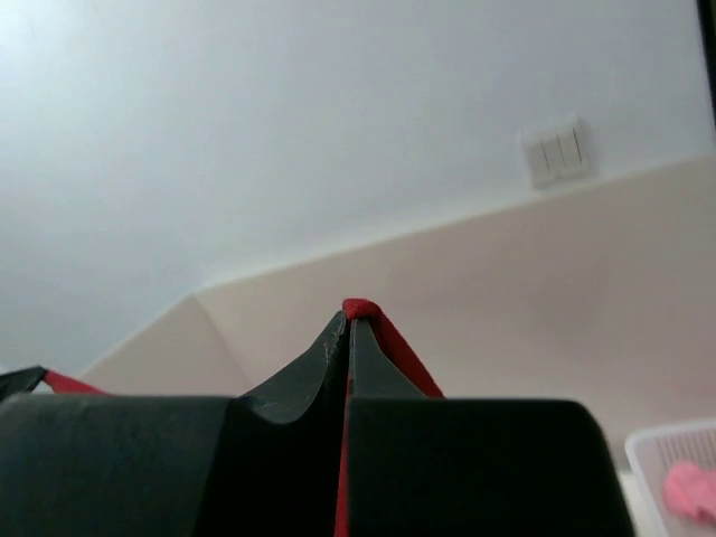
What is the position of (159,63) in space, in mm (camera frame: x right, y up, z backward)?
(-399, 386, -831)

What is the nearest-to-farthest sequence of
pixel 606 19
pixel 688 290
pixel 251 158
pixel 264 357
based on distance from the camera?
pixel 606 19 < pixel 688 290 < pixel 251 158 < pixel 264 357

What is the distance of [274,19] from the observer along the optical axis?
2.341ft

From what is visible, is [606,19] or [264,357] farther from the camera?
[264,357]

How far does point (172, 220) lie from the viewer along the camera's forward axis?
39.42 inches

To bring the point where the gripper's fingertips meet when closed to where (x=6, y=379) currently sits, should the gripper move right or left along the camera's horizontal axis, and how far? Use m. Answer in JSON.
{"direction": "left", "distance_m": 0.400}

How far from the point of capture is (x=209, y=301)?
105.2 centimetres

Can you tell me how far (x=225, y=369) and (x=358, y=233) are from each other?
1.774 feet

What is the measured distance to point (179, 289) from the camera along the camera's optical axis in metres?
1.10

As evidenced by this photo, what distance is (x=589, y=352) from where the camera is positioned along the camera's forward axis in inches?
29.23

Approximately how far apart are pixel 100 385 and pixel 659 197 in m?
1.01

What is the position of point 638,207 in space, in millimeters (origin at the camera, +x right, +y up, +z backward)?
(376, 80, -605)

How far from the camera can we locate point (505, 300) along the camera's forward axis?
74.9 centimetres

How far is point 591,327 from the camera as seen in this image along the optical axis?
0.72 m

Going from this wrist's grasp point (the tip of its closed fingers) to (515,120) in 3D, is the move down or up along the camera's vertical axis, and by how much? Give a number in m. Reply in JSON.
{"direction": "up", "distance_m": 0.234}

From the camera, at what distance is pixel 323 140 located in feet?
2.56

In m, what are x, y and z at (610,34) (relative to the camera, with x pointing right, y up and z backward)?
(0.310, 0.296, -0.555)

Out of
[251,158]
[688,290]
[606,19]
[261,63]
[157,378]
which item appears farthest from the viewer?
[157,378]

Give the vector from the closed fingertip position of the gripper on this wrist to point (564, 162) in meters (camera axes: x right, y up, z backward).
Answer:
(0.297, 0.171, -0.497)

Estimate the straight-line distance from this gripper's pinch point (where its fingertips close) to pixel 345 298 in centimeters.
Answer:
73.3

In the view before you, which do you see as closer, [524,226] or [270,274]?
[524,226]

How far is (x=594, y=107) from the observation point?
0.60 metres

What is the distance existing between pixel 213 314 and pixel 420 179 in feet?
2.06

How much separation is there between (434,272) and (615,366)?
0.34 metres

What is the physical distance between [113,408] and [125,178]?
1.12m

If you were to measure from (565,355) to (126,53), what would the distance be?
1.00 m

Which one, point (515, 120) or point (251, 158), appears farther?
point (251, 158)
